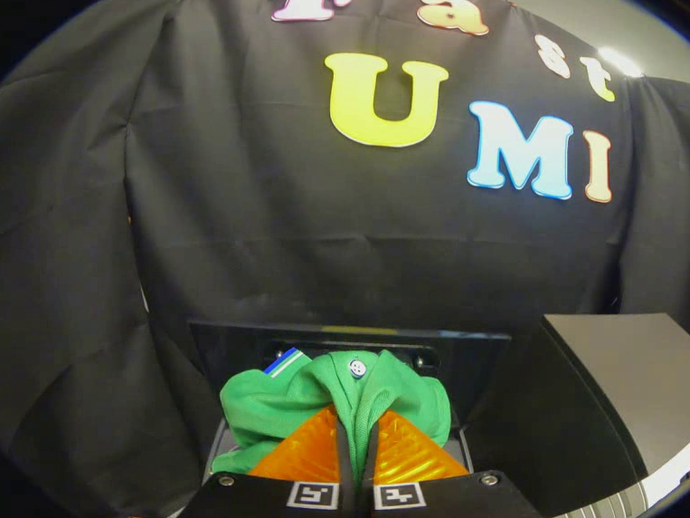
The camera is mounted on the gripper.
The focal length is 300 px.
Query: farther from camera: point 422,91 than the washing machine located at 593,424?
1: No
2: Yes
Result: 2: Yes
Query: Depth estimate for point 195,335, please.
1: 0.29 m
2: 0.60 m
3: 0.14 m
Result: 1: 0.29 m
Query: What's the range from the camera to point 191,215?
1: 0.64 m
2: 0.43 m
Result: 1: 0.64 m
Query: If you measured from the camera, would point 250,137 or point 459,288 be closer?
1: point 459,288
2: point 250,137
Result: 2: point 250,137
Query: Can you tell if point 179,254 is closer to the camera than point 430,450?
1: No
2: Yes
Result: 1: No
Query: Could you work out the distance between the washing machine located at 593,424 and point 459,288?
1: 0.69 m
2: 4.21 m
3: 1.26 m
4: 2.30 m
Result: 1: 0.69 m
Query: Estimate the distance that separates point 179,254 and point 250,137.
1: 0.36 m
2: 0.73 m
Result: 1: 0.36 m
